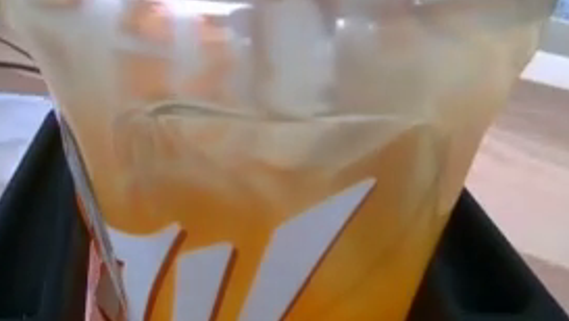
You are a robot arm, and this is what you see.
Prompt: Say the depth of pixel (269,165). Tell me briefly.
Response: Somewhere near 7.4 cm.

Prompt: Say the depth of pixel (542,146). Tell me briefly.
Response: Somewhere near 52.7 cm.

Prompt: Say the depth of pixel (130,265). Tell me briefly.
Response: Somewhere near 8.1 cm.

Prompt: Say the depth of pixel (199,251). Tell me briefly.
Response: Somewhere near 7.8 cm.

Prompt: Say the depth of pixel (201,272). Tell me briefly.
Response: Somewhere near 7.9 cm.

